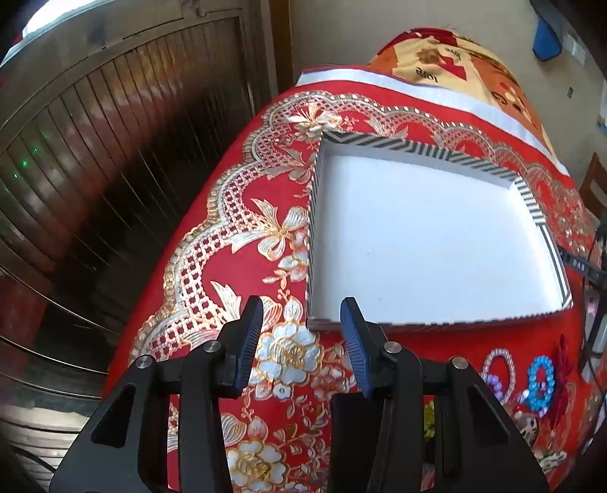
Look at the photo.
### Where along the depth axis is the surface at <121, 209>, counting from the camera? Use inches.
10.2

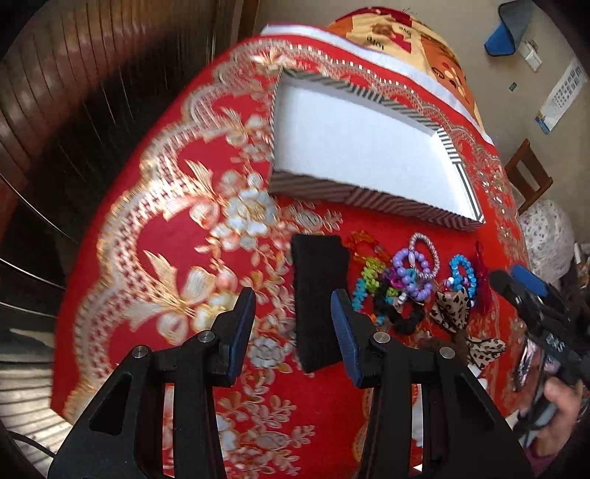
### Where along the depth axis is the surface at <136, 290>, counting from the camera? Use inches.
6.1

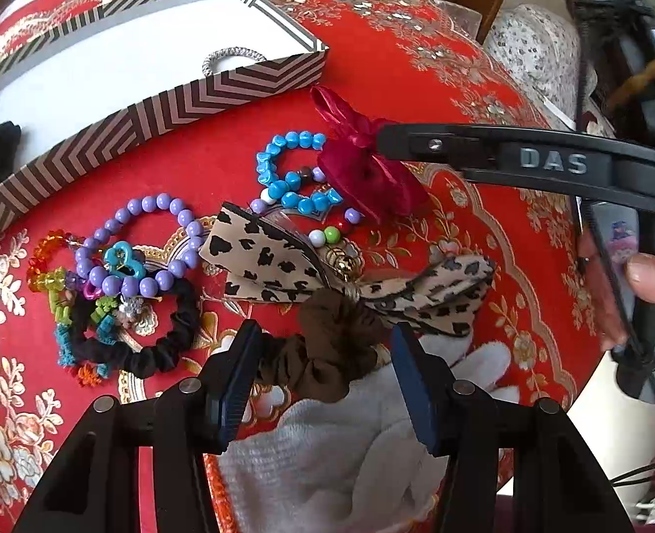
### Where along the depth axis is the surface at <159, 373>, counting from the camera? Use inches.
5.0

